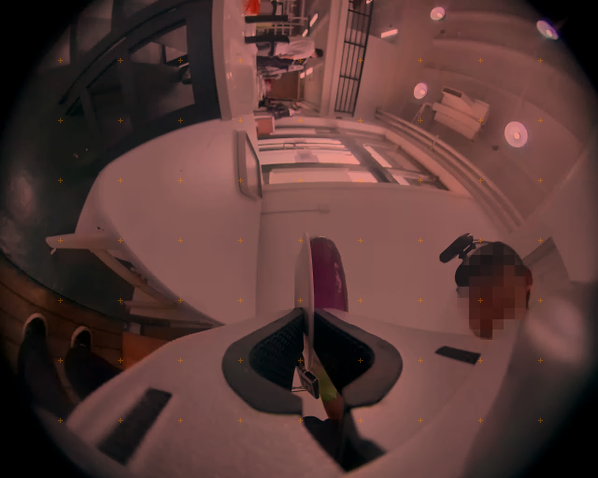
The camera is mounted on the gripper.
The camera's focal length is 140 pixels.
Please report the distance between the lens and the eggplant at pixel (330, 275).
114 mm
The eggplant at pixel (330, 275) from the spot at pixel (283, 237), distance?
886 mm
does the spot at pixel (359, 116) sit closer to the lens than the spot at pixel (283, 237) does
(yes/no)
no
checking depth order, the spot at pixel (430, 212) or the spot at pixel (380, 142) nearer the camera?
the spot at pixel (430, 212)
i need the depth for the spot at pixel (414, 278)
862 mm
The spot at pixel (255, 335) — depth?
65 mm
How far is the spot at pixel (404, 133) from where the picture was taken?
3012 mm
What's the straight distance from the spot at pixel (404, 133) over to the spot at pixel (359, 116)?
1636 mm
